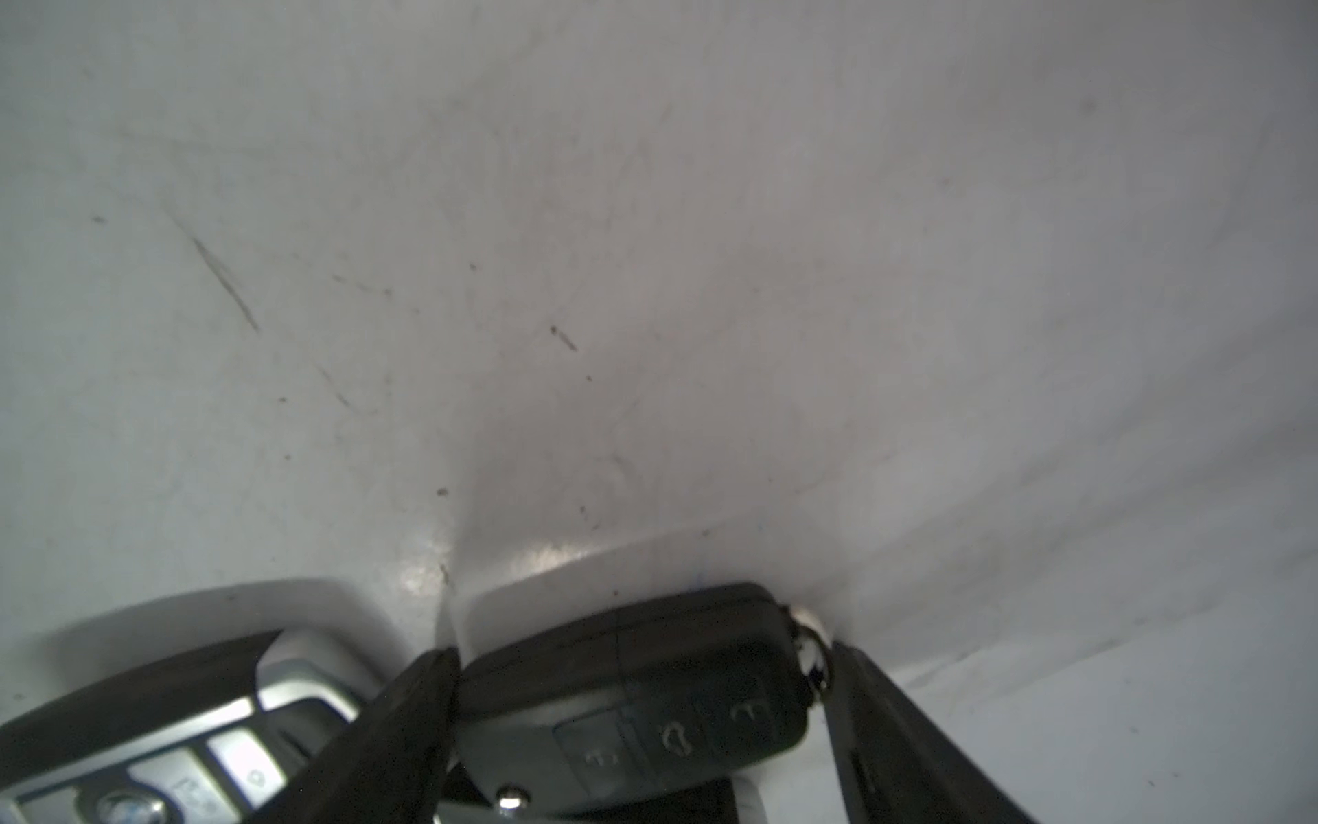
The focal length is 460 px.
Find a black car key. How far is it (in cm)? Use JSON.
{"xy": [661, 693], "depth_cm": 7.6}
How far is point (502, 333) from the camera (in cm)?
7.4
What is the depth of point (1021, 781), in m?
0.11
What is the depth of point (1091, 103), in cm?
6.5
